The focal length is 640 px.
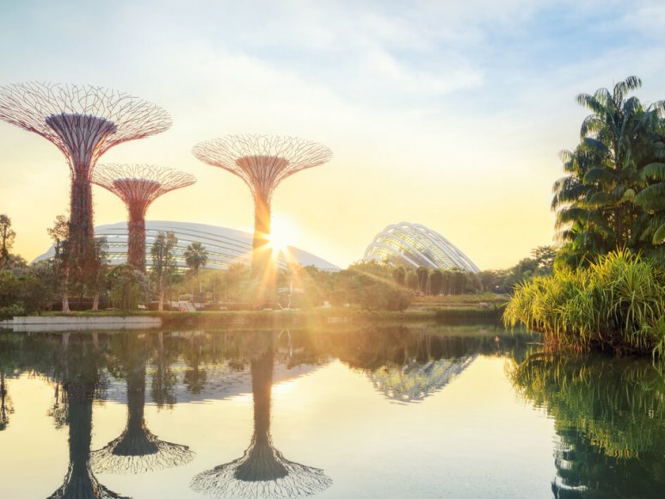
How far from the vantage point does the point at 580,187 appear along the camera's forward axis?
2803 cm

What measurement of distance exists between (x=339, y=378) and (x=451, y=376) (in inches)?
124

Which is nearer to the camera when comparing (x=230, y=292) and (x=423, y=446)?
(x=423, y=446)

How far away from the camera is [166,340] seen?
2899 cm

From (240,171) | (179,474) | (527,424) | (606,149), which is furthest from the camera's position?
(240,171)

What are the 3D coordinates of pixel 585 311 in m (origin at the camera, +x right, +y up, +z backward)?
(8.23, -2.01, -21.18)

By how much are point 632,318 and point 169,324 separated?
98.0ft

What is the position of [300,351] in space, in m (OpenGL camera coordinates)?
(-1.20, -3.81, -23.70)

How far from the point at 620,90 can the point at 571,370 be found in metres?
14.7

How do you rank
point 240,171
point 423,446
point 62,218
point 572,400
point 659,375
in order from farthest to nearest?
point 240,171 → point 62,218 → point 659,375 → point 572,400 → point 423,446

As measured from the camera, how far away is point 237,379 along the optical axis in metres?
15.4

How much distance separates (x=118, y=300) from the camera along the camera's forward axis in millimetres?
47980

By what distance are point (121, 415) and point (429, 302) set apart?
5937 cm

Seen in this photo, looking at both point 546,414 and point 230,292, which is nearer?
point 546,414

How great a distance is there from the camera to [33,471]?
755cm

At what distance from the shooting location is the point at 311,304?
5926 centimetres

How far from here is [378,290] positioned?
176 ft

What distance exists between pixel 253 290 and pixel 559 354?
124ft

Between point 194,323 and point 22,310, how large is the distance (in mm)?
11907

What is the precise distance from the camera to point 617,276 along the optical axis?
20862mm

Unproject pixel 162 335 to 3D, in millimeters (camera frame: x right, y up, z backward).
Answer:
(-8926, -4485, -32872)

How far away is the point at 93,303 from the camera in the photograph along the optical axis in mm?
50032

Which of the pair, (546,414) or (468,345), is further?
(468,345)
